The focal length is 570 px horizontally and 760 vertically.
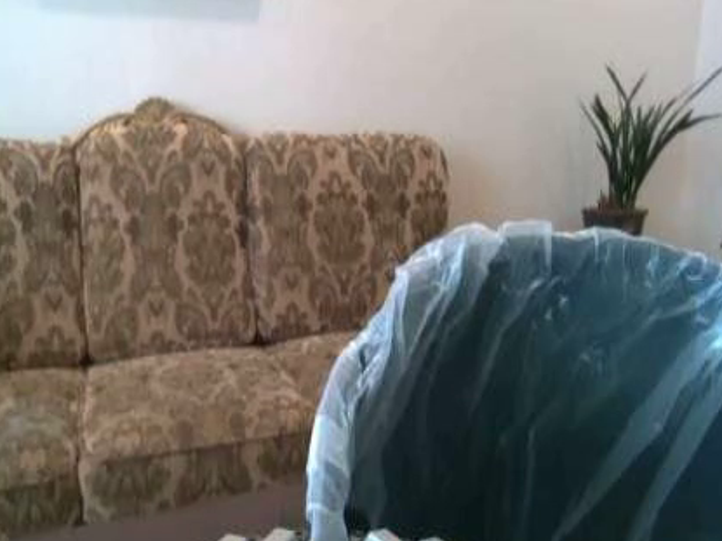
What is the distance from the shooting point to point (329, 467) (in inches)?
8.87

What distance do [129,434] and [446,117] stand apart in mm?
1734

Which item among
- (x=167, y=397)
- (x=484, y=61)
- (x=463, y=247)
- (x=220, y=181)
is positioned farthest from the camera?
(x=484, y=61)

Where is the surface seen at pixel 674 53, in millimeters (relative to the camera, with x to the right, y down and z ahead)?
(1497, -781, 3015)

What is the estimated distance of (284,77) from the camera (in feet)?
7.126

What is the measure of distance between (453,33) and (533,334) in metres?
2.302

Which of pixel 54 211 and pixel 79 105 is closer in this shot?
pixel 54 211

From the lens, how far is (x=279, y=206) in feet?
6.133

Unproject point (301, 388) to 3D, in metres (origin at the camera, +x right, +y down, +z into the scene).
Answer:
(-0.162, 0.234, 1.481)

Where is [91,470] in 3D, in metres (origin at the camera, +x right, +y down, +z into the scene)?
(-0.567, 0.312, 1.106)

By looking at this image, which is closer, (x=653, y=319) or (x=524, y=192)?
(x=653, y=319)

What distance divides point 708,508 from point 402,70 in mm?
2204

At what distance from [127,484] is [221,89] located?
1.267 meters

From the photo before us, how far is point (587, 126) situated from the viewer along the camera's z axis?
2.819 m

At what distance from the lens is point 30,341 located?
152.9cm

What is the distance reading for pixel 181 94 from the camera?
2014 millimetres

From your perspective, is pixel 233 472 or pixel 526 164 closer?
pixel 233 472

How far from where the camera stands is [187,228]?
5.748ft

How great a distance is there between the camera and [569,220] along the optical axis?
8.702ft

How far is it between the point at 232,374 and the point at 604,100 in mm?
2158

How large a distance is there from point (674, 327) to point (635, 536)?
0.261ft

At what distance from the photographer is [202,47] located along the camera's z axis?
2.038m

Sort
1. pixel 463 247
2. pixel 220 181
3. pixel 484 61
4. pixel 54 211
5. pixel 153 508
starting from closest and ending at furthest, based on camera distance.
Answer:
1. pixel 463 247
2. pixel 153 508
3. pixel 54 211
4. pixel 220 181
5. pixel 484 61
